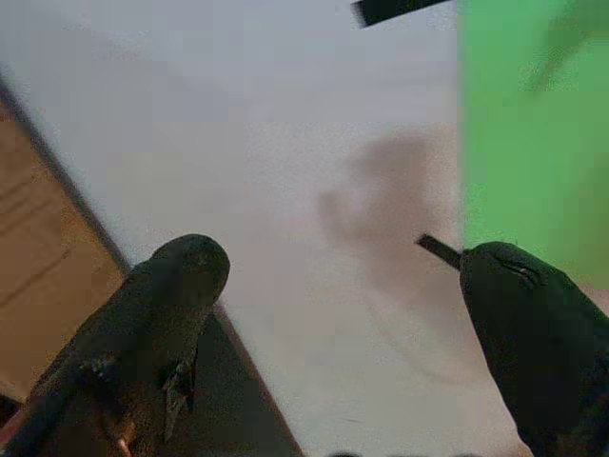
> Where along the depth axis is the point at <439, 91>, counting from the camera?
It's 10.7 inches away.
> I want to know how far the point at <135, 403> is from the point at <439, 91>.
My estimate is 10.8 inches.
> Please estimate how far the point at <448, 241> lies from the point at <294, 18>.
Approximately 8.7 inches.
